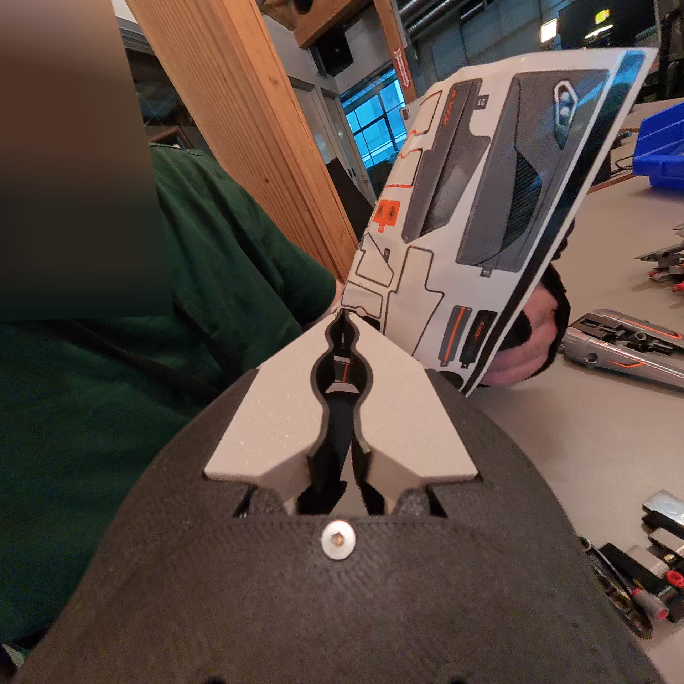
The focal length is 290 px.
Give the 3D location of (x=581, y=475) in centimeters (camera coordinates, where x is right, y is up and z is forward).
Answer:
(16.1, -9.0, 19.3)

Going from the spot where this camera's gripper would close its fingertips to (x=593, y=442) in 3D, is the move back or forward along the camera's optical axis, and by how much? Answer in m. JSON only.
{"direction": "forward", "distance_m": 0.053}

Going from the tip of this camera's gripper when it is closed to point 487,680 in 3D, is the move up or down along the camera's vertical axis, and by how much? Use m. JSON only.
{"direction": "down", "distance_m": 0.058}

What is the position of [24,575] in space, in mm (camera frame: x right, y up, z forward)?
(-185, -136, 167)

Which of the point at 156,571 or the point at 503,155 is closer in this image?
the point at 156,571

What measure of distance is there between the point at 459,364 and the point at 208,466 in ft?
0.34

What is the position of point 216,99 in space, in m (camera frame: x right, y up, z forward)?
(-0.255, 0.490, 0.581)

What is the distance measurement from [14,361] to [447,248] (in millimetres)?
265

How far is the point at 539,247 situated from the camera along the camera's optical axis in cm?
10.1

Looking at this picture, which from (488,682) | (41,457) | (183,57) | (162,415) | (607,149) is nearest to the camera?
(488,682)

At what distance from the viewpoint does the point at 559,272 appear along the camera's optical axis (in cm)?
39.7

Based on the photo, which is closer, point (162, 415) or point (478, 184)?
point (478, 184)

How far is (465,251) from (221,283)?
25.5 centimetres

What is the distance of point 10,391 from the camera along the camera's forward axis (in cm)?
17.8

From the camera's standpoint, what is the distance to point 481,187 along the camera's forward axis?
10.4 centimetres

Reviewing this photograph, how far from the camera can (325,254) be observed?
70.0 centimetres

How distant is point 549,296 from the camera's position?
187mm

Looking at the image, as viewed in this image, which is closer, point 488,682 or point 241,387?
point 488,682

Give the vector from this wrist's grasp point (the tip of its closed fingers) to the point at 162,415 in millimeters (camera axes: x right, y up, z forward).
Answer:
(-145, -74, 79)

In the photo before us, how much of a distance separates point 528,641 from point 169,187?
14.91 inches

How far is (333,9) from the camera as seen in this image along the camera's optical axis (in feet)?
12.50

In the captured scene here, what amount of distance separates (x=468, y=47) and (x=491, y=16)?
42.9 centimetres

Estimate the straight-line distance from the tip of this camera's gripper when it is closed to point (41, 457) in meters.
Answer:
0.21

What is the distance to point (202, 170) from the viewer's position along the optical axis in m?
0.32

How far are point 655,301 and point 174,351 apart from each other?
464 millimetres

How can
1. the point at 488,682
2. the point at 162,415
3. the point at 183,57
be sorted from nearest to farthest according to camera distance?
1. the point at 488,682
2. the point at 162,415
3. the point at 183,57

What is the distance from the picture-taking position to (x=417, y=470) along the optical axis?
0.212 ft
